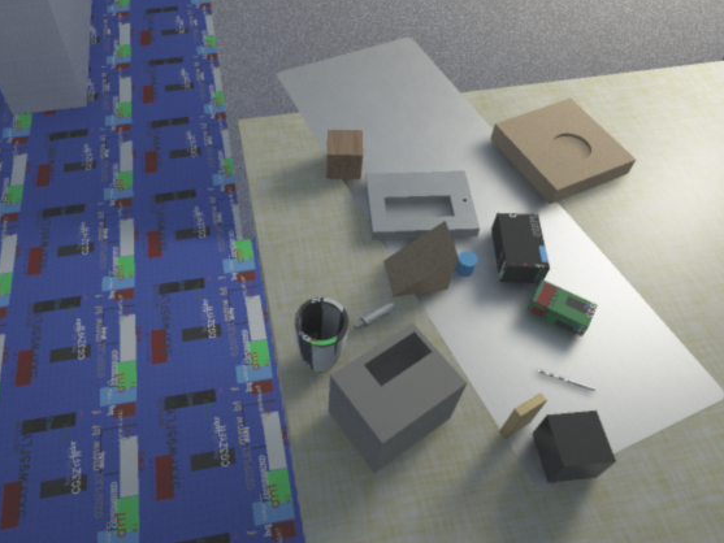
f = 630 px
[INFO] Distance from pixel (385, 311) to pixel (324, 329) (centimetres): 7.4
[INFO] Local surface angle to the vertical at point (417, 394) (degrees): 90
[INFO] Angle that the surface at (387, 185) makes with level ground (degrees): 0
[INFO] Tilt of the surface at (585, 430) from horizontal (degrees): 0
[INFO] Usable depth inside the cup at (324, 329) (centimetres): 7.3
